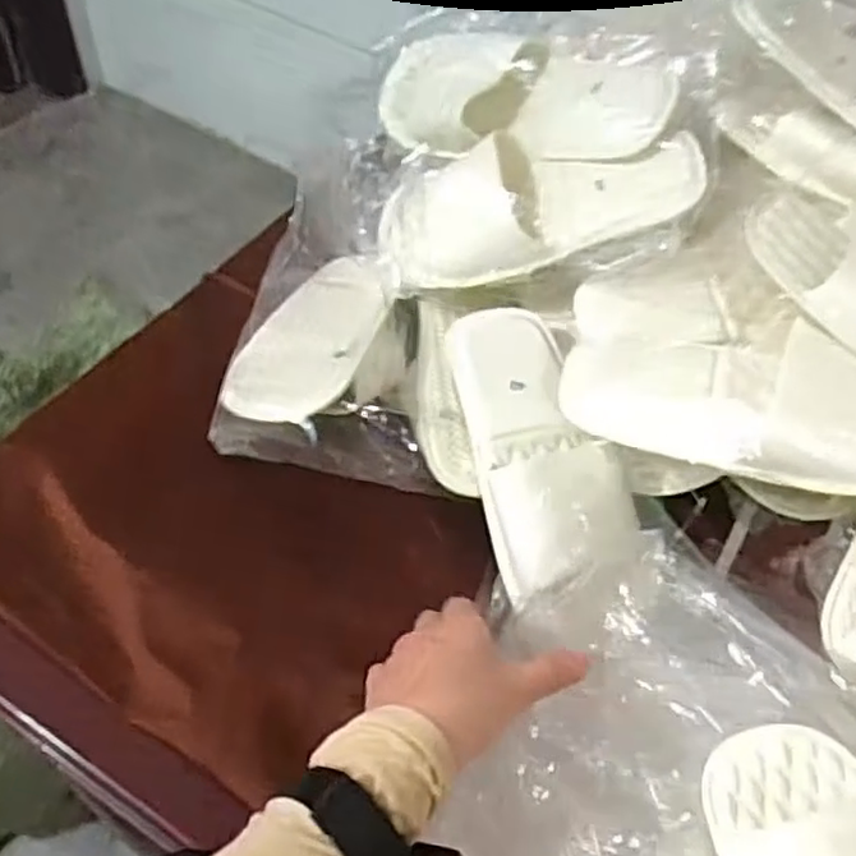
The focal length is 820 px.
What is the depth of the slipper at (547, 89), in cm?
60.5
